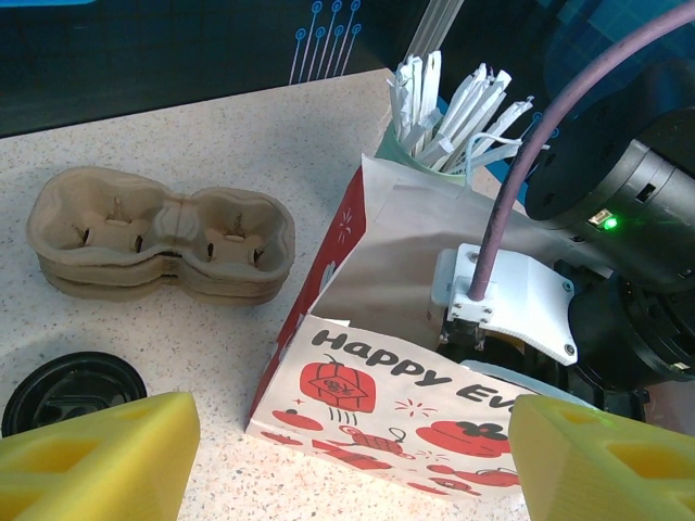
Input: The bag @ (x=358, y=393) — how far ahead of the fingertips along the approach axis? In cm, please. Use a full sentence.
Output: The gripper's remaining advance to be level with the bag is 11.0 cm.
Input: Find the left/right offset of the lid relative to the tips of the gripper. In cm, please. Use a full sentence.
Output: The side offset from the fingertips to the lid works out to 21.4 cm to the left.
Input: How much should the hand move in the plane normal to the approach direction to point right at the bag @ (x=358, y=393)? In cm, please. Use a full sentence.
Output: The gripper should go 0.3 cm to the right and 10.2 cm down.
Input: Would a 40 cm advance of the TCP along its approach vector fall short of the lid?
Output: No
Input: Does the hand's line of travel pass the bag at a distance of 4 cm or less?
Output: No
